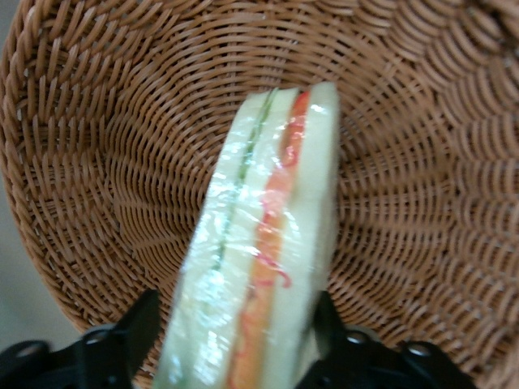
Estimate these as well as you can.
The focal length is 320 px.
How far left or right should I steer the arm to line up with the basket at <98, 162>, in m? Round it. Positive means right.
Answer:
-0.10
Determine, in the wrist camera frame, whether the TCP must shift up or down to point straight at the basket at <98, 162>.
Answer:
up
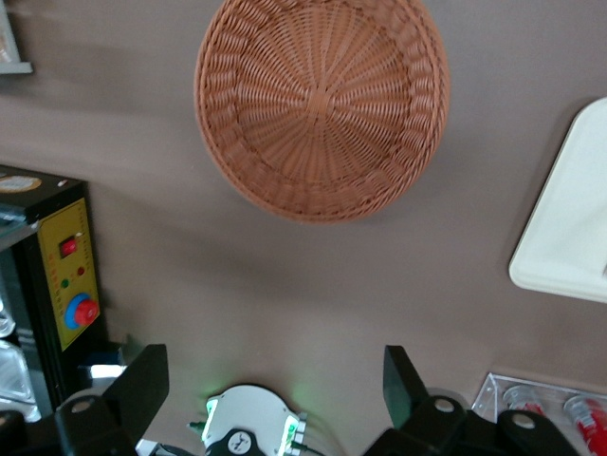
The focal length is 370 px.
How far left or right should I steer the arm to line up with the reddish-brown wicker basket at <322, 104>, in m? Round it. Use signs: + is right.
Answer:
0.04
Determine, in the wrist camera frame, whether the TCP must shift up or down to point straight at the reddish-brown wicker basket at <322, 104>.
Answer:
up
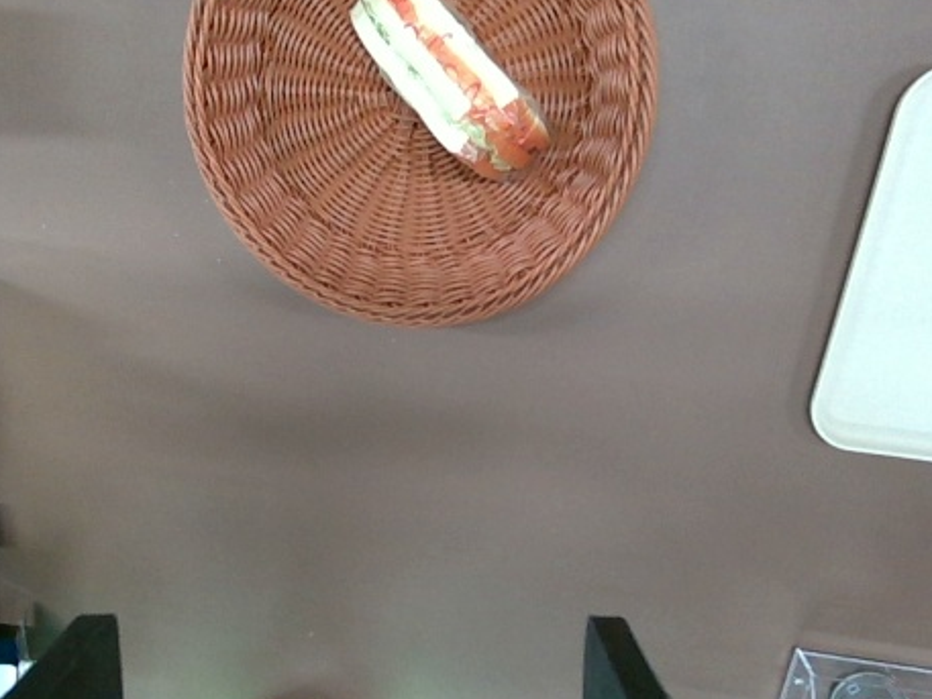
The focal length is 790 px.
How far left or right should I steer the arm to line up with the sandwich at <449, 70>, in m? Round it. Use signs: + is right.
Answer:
0.03
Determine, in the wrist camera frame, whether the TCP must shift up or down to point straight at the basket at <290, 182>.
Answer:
up
